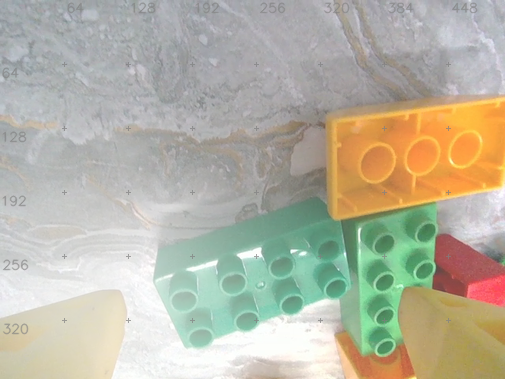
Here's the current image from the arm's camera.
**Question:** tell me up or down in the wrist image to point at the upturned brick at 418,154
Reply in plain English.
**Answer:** To line up on the upturned brick at 418,154, the camera view shows the gripper should go up.

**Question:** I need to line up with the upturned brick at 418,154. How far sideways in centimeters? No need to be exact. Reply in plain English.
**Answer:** The lateral offset of the upturned brick at 418,154 from the gripper fingertips is 5 cm to the right.

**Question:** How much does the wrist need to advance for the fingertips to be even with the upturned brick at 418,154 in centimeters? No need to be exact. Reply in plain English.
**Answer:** In the pointing direction, the distance still to close between the jaws and the upturned brick at 418,154 is 3 cm.

